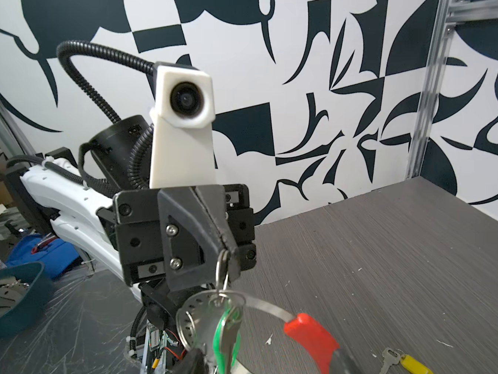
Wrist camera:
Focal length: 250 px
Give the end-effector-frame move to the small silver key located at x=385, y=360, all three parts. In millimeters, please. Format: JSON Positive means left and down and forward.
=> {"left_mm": -194, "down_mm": 285, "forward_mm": 197}
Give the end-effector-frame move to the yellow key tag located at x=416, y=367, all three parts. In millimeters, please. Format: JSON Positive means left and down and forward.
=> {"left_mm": -234, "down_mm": 279, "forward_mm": 181}
